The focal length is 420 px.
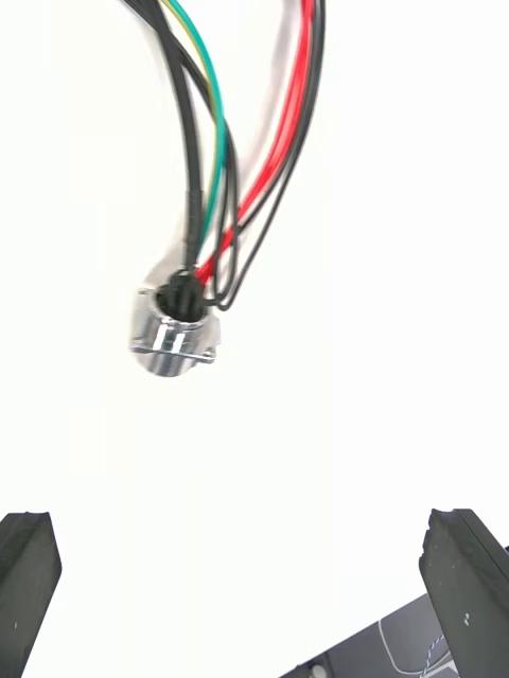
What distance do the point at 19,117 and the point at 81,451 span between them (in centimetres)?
14.4

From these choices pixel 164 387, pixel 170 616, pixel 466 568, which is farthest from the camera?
pixel 170 616

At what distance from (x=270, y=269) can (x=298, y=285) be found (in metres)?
0.014

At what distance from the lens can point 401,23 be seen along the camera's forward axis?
0.145 m

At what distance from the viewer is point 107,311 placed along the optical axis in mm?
176

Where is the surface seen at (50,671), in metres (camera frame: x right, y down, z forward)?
(-0.124, 0.207, 0.254)

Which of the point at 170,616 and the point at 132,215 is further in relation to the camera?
the point at 170,616

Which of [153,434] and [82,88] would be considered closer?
[82,88]

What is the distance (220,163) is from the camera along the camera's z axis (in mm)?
155

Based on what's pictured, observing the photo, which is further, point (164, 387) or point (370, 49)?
point (164, 387)

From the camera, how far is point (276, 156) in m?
0.157

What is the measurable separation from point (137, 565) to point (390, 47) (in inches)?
10.63

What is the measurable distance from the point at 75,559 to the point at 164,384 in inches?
4.73

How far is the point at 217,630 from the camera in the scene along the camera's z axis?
257mm

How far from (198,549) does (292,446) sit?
0.270ft

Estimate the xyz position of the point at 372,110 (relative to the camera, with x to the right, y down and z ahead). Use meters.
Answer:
(0.046, -0.085, 0.155)

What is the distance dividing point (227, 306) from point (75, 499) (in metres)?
0.128

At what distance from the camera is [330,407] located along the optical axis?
7.91 inches

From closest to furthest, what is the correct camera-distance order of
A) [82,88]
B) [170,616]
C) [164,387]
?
[82,88] < [164,387] < [170,616]

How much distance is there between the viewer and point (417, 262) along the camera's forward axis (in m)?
0.178

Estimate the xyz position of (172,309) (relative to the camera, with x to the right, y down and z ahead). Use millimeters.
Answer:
(-32, -11, 168)

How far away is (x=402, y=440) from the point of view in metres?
0.212

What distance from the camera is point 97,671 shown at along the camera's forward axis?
0.258 metres
